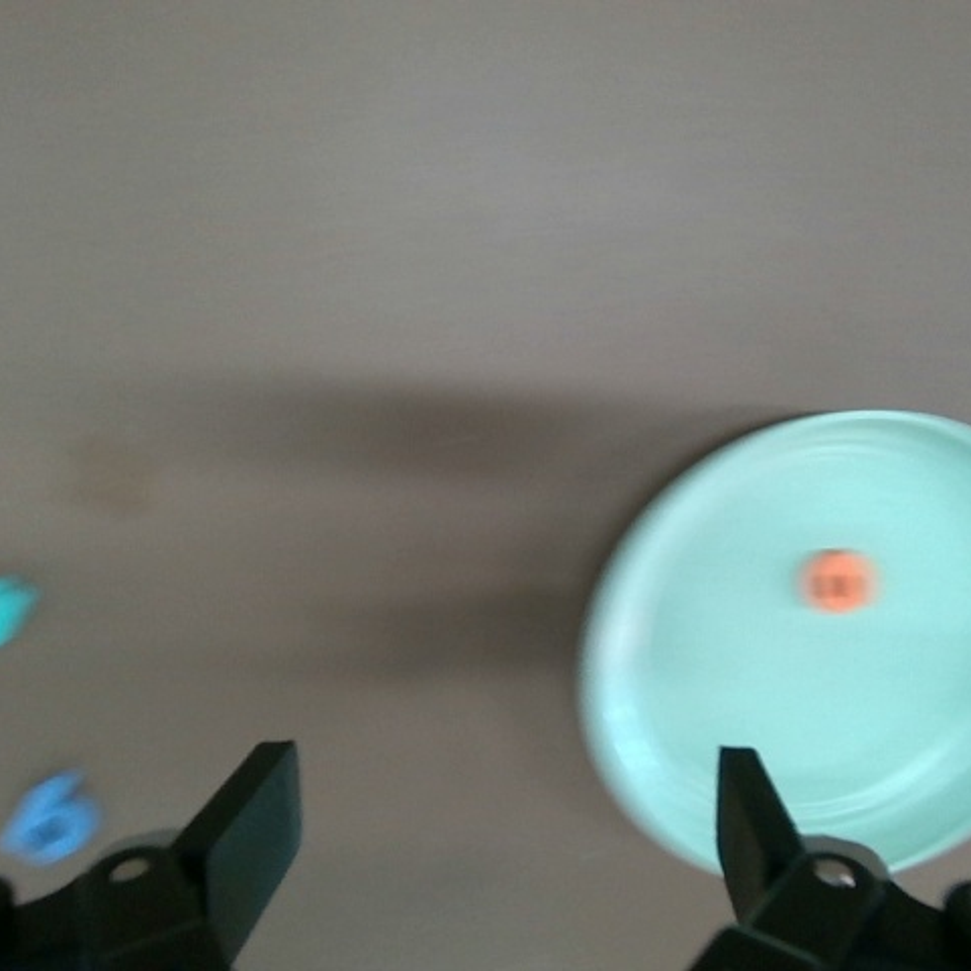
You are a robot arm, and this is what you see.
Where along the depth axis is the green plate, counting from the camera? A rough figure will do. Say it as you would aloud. thirteen inches
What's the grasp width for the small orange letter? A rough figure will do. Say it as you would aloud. one inch
